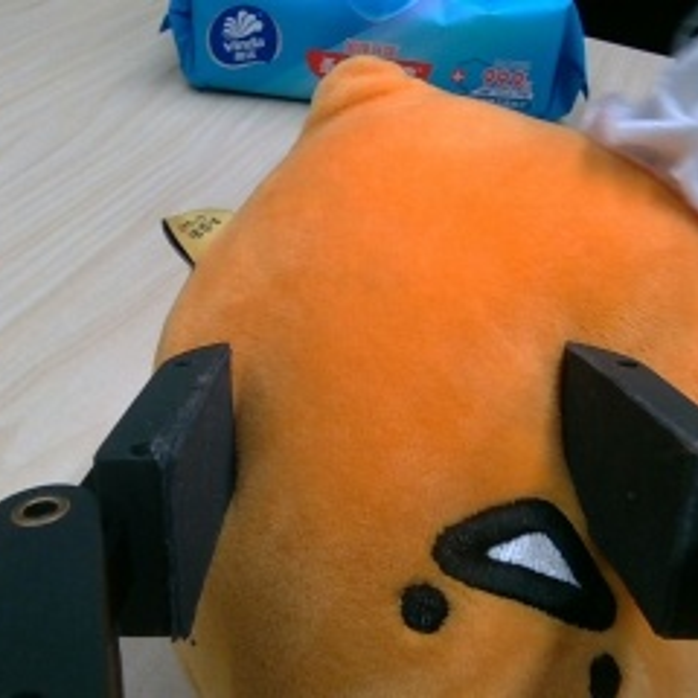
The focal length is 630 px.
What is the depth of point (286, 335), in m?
0.094
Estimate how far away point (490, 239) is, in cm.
9.5
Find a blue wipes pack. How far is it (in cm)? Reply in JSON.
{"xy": [495, 50], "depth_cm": 29.9}
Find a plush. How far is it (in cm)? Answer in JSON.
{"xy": [455, 239], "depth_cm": 9.5}
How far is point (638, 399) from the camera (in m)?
0.076
